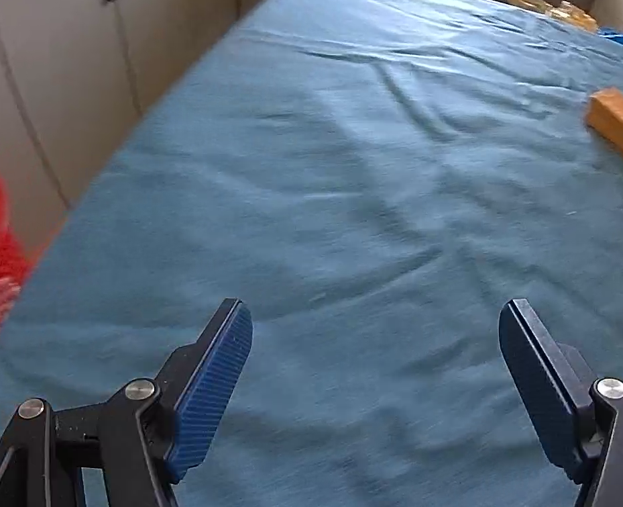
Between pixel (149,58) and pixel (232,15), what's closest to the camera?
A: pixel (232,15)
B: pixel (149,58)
B
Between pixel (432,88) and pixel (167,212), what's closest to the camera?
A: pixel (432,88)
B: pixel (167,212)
B
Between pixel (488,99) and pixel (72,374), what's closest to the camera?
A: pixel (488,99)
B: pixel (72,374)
B
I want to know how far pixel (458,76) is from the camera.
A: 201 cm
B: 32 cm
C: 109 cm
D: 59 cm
B
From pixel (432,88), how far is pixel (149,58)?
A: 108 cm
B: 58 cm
A
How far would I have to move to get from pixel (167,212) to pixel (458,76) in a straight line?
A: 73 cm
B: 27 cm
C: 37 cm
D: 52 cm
B
